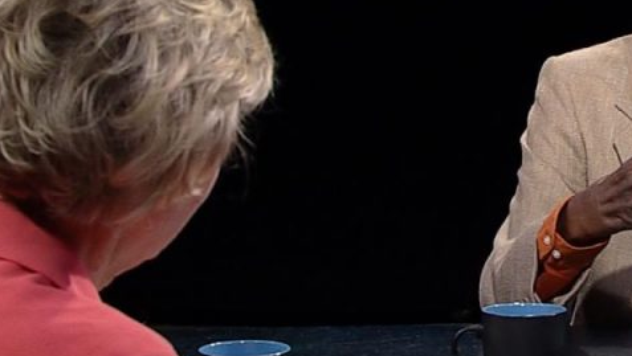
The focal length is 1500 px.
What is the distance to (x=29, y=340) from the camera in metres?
1.03

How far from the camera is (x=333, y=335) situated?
233 cm

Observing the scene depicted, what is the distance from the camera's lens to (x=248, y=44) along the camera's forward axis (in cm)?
118

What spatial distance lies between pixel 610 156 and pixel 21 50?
1758mm

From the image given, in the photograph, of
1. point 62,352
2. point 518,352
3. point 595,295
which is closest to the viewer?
point 62,352

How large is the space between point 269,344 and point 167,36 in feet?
2.60

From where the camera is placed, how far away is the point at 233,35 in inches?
45.6

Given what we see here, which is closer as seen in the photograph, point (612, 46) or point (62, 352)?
point (62, 352)

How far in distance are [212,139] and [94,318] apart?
0.56 ft

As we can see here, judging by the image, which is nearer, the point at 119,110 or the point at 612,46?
the point at 119,110

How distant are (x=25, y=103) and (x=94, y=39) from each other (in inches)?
2.7

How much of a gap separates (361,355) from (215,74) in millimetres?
1121

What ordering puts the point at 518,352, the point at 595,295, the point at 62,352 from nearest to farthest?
the point at 62,352 < the point at 518,352 < the point at 595,295

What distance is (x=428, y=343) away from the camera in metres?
2.26

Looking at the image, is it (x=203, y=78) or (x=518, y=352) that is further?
(x=518, y=352)

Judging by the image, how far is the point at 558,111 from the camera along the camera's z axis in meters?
2.74

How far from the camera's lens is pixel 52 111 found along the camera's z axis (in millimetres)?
1082

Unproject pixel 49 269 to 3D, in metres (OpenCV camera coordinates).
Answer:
(-0.19, 0.07, 1.10)

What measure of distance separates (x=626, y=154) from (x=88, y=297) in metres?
1.73

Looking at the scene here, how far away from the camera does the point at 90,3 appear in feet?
3.56

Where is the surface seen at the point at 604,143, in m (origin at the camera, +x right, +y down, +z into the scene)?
(0.52, -0.06, 2.69)

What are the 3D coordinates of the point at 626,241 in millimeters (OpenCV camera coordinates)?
(549, 113, 2634)

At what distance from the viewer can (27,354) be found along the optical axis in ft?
3.37
